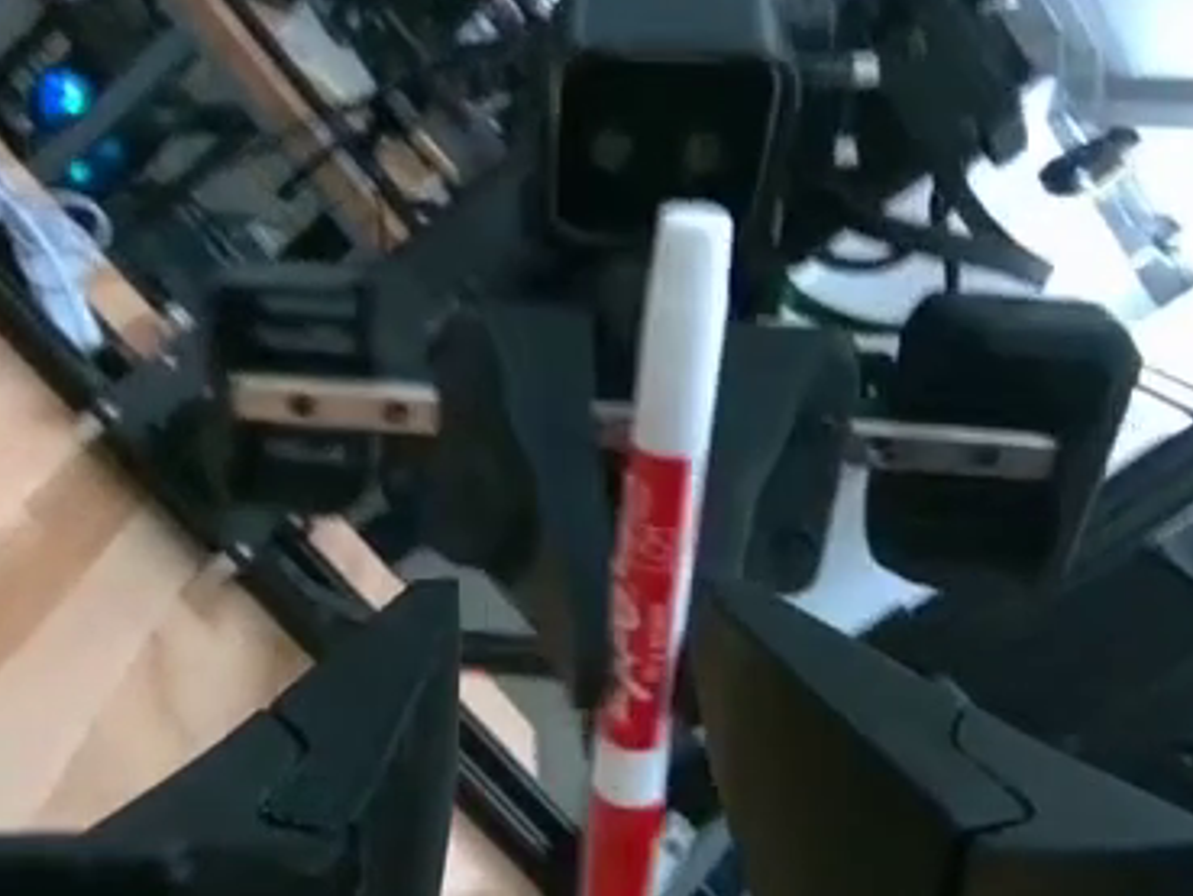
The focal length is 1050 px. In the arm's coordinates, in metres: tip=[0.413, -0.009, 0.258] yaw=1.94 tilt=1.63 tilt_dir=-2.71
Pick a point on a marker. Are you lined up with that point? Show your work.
Marker: at (644, 567)
Going straight down, the gripper lands: below the image
Offset right in the image ≈ 0.012 m
Offset up in the image ≈ 0.033 m
Image right, in the arm's axes = (cos(yaw), sin(yaw)) = (cos(1.94), sin(1.94)) = (-0.361, 0.933)
Image up, in the arm's axes = (-sin(yaw), cos(yaw)) = (-0.933, -0.361)
Move = offset right · image right + offset up · image up = 0.012 · (-0.361, 0.933) + 0.033 · (-0.933, -0.361) = (-0.035, -0.001) m
New position = tip + move = (0.413, -0.009) + (-0.035, -0.001) = (0.378, -0.010) m
Distance to move = √((-0.035)² + (-0.001)²) = 0.035 m
Lined up (within 0.02 m)? 0.035 ≥ 0.02, so no
